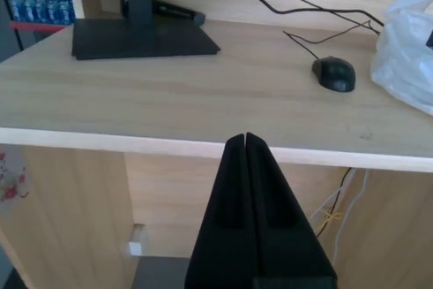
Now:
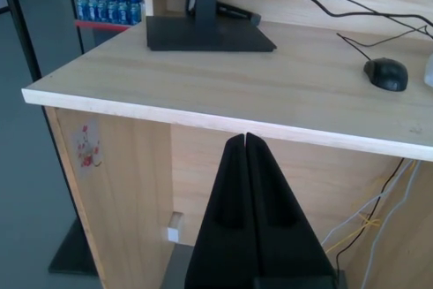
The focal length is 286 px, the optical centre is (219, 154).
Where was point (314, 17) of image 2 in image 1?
[258, 14]
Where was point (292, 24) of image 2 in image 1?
[238, 22]
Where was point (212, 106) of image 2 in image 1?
[144, 125]
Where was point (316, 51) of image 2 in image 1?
[263, 51]
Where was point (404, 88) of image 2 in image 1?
[352, 88]
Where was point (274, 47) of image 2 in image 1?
[218, 49]
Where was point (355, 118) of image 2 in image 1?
[303, 127]
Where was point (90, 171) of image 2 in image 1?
[15, 204]
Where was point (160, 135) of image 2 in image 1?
hidden
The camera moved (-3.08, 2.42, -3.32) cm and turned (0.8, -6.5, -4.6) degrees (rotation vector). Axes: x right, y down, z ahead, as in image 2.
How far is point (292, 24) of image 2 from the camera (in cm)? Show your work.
Match in image 1: (238, 22)
Lens distortion: small
Without the rotation = (238, 22) rotated by (-0.8, 6.5, 4.6) degrees = (281, 28)
Disparity in x = 281 - 292 = -11 px
Pixels from centre = 281 - 219 = 62 px
Depth = (focal length × move right - pixels from centre × move ahead) / disparity = (286 × (-3.08) - 62 × (-3.32)) / (-11) = (-880.88 - (-205.84)) / (-11) = -675.04 / (-11) = 61.4 cm
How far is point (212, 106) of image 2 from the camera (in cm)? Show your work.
Match in image 1: (144, 125)
Lens distortion: small
Without the rotation = (144, 125) rotated by (-0.8, 6.5, 4.6) degrees = (180, 125)
Disparity in x = 180 - 212 = -32 px
Pixels from centre = 180 - 219 = -39 px
Depth = (focal length × move right - pixels from centre × move ahead) / disparity = (286 × (-3.08) - (-39) × (-3.32)) / (-32) = (-880.88 - 129.48) / (-32) = -1010.36 / (-32) = 31.6 cm
